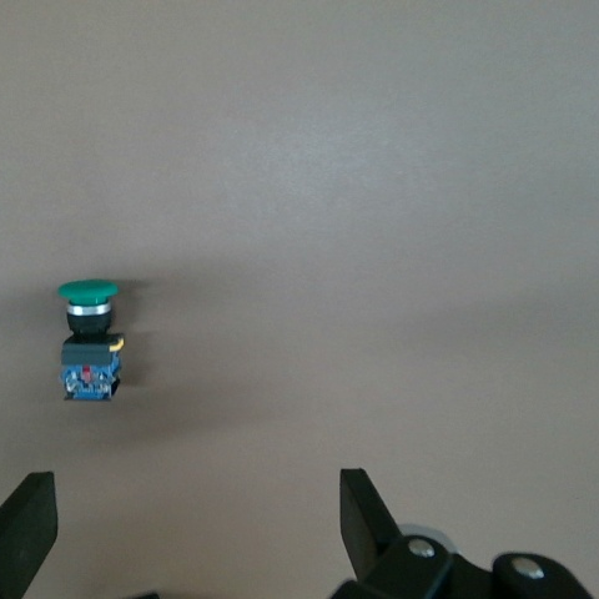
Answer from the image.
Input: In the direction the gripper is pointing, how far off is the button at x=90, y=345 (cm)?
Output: 15.8 cm.
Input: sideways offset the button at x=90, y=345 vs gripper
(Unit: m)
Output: Left by 0.080 m.
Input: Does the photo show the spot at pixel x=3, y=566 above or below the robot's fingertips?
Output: Below.
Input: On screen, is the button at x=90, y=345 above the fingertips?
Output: Yes.
